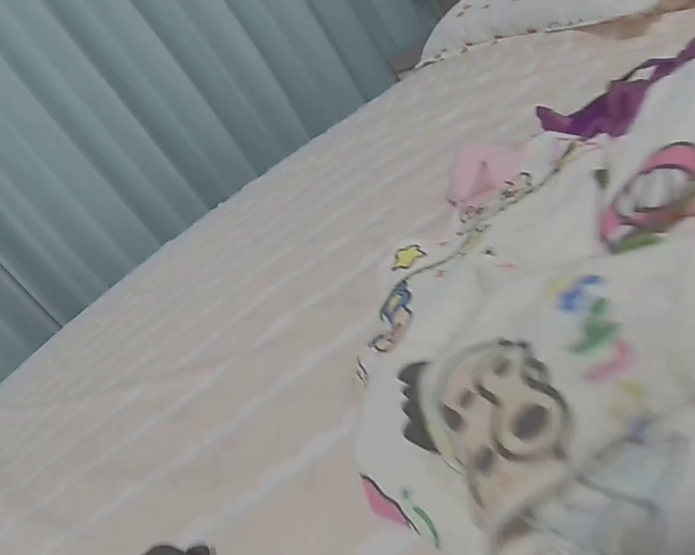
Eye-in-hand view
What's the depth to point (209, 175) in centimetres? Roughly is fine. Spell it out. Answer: one hundred thirty-eight centimetres
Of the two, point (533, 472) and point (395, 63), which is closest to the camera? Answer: point (533, 472)
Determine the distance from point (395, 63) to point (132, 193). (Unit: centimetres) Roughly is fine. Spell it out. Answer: ninety-three centimetres
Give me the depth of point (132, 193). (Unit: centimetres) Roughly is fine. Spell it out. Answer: one hundred thirty-two centimetres
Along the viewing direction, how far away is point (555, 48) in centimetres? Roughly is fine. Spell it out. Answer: sixty-seven centimetres
